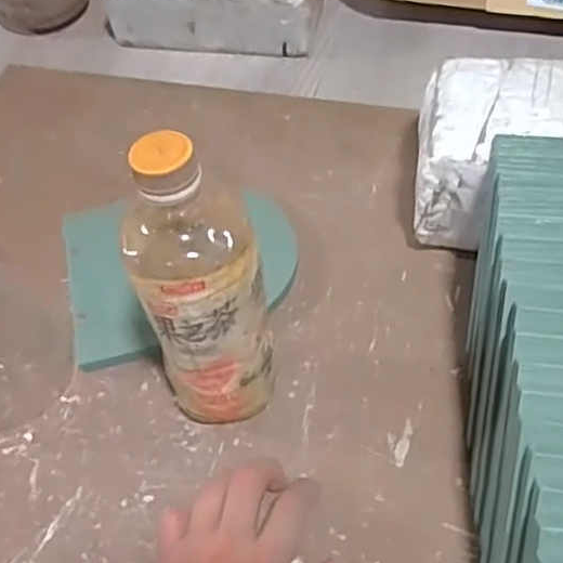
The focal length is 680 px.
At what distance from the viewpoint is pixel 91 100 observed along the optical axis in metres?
0.652

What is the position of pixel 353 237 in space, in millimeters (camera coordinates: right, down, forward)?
(57, -34, 535)

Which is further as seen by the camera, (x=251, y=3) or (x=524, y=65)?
(x=251, y=3)

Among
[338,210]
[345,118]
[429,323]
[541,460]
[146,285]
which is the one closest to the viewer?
[541,460]

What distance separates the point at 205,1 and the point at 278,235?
0.268 meters

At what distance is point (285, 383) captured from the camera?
46.1 cm

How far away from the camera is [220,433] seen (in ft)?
1.447

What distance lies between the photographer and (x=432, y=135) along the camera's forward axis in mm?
455

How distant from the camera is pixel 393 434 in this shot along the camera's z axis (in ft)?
1.415

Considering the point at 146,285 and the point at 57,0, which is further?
the point at 57,0

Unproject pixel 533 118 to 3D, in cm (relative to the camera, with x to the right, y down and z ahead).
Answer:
(16.2, -10.4, 44.4)

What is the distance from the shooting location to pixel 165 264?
333 millimetres

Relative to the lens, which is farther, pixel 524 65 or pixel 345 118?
pixel 345 118

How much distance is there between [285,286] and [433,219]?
0.117 m

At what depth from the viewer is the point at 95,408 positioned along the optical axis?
460mm

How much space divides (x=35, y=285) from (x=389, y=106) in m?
0.350

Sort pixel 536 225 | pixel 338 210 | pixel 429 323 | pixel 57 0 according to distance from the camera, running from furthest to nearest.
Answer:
pixel 57 0
pixel 338 210
pixel 429 323
pixel 536 225

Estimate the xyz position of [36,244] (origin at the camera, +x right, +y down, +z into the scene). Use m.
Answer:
(-0.203, -0.030, 0.567)

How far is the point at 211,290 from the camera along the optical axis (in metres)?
0.333

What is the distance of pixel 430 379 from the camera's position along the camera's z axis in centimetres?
45.5

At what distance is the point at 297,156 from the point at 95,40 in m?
0.286

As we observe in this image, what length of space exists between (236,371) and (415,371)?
5.31 inches

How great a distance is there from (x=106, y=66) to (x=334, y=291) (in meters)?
0.369
